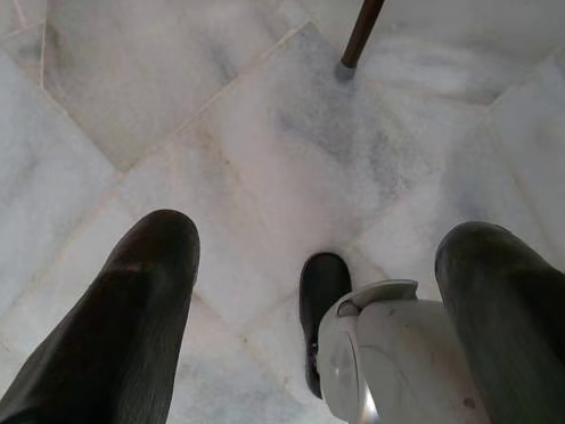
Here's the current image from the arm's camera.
From the lens, the spot at (379, 337) is about 23.7 cm away.
The spot at (373, 173) appears at a camera distance of 64.3 cm.
Looking through the camera, the spot at (16, 179) is about 65.0 cm away.
Taking depth into account, the spot at (373, 173) and the spot at (191, 65) are 29.4 cm apart.
Along the camera's viewing axis, the spot at (181, 133) is 64.7 cm out.
